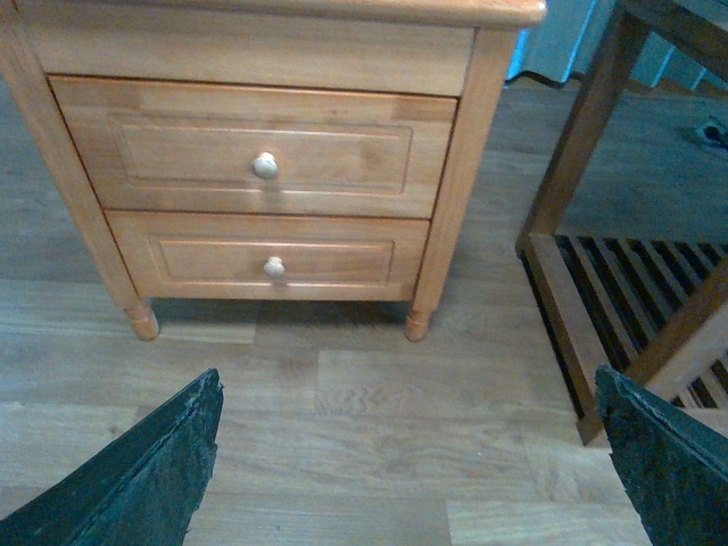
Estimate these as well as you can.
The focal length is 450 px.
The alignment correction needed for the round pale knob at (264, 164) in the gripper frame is 108 mm left and 55 mm down.
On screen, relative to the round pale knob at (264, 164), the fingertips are lower.
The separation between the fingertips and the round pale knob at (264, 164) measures 383 mm.
